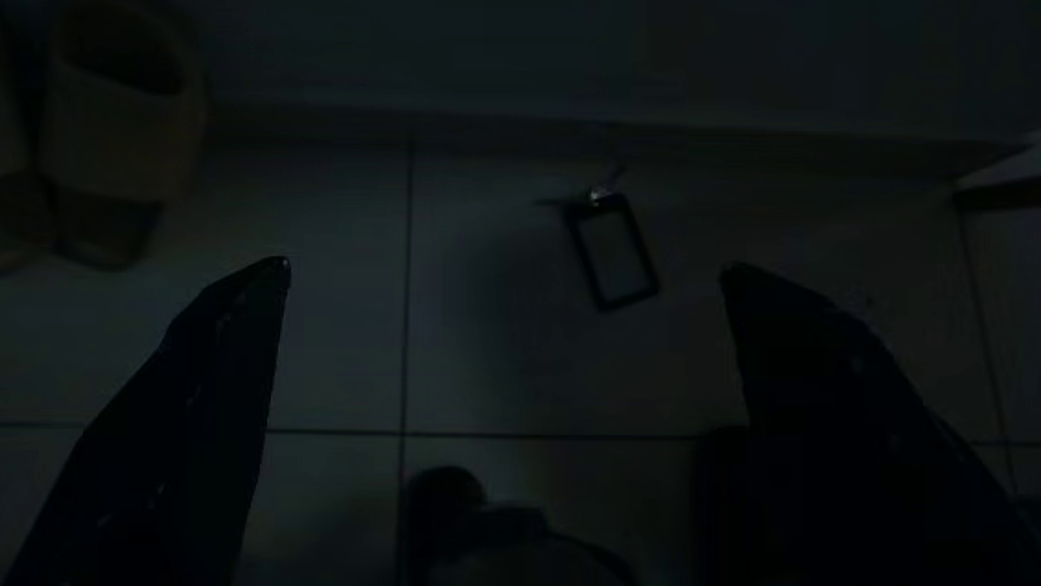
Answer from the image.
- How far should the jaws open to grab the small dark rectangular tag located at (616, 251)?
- Maybe 2.6 inches.
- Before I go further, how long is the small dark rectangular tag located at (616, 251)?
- I'd guess 4.3 inches.
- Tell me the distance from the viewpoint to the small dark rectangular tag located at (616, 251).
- 28.2 inches.
